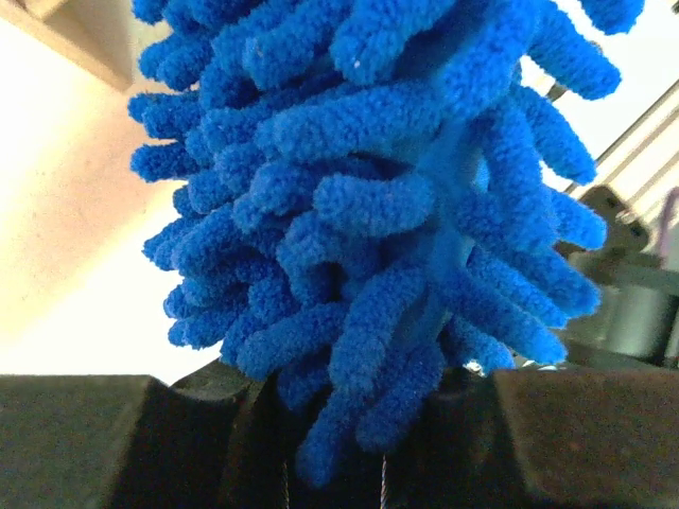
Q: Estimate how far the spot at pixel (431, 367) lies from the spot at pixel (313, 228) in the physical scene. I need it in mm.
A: 33
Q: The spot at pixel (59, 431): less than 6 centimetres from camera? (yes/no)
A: yes
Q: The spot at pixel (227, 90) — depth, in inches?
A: 3.3
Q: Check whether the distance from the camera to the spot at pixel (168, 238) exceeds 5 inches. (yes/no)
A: no
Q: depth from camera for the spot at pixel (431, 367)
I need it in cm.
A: 7.6
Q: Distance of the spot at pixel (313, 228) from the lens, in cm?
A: 7.3
